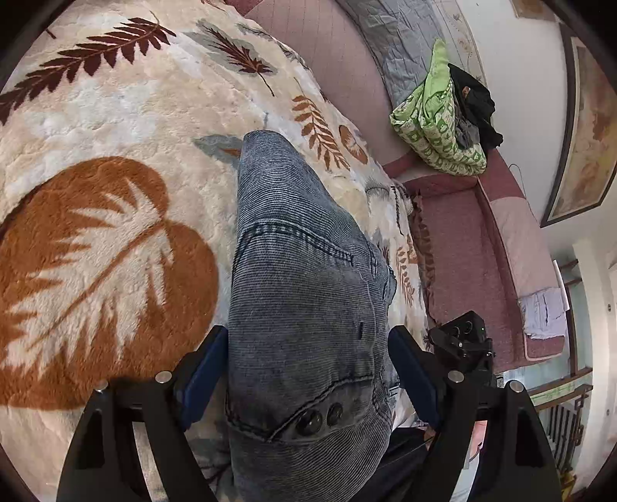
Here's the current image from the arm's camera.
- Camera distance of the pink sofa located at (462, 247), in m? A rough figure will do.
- 0.70 meters
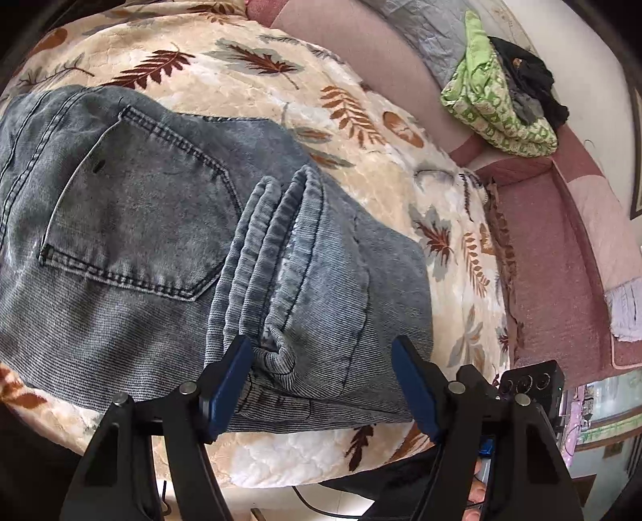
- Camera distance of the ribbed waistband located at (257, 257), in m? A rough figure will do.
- 0.15 meters
